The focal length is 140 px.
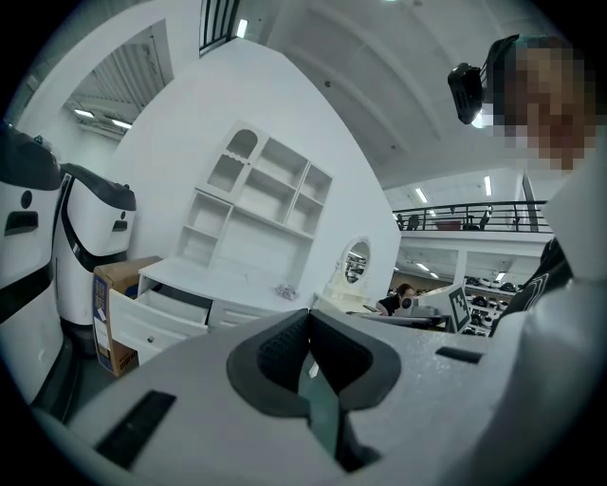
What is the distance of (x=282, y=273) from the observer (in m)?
1.373

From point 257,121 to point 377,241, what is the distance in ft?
7.160

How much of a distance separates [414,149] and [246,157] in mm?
5643

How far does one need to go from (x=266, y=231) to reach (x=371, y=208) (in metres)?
1.525

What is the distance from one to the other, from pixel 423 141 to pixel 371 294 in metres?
5.163

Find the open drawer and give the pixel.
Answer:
(153, 318)

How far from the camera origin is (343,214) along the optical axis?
1693mm

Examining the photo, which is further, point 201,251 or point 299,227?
point 299,227

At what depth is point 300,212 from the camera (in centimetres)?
143.0

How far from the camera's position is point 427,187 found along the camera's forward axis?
167.38 inches

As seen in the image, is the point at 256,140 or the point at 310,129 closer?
the point at 256,140

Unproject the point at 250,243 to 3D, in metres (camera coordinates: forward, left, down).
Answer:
(1.227, 0.485, 0.017)

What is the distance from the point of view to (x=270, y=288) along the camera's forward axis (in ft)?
3.717

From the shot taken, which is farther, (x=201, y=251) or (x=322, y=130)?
(x=322, y=130)

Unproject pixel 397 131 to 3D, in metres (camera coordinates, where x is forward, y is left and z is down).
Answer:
(3.485, -3.004, -3.582)

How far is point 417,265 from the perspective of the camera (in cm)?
520.8

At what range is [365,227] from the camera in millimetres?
1906

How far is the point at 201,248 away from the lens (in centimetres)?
103.1
